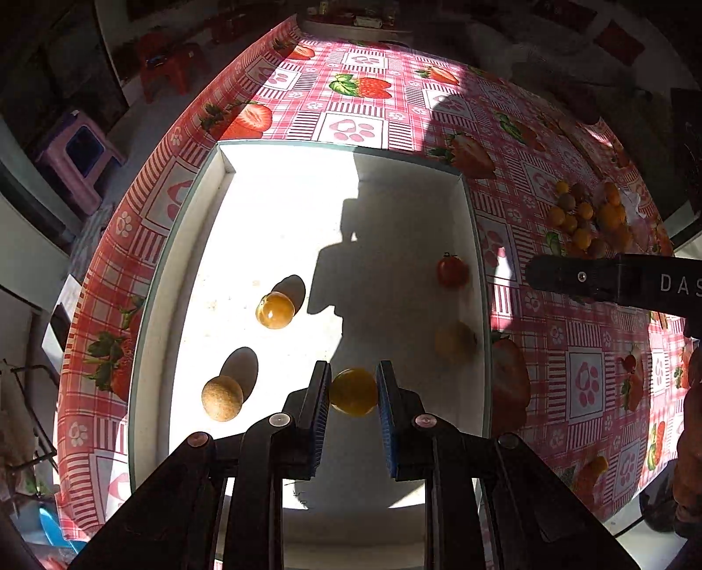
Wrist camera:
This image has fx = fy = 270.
The white box vs the red tomato near (452, 272), which is nearer the lens?
=> the white box
Now determine: the brown kiwi-like fruit near (222, 398) or the pale fruit near (454, 340), which is farther from the camera?
=> the pale fruit
What's the distance to the yellow cherry tomato near (353, 391) from the camera position? Roughly is fine.
=> 11 cm
